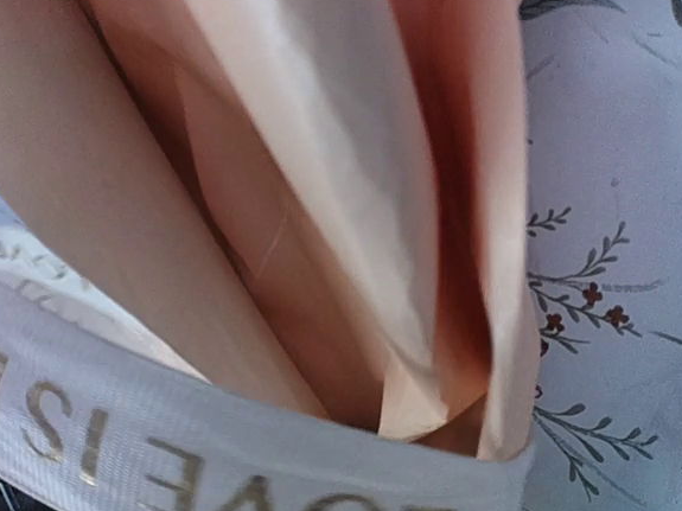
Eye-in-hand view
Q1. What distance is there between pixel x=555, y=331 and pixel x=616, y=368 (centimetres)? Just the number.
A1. 1.5

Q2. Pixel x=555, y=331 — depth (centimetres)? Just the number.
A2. 7.2

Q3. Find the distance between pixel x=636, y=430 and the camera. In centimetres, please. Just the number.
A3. 5.9

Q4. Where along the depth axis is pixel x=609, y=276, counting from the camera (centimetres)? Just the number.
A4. 6.2

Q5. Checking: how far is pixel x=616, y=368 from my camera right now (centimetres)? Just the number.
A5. 6.3

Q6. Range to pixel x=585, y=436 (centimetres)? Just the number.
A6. 6.8

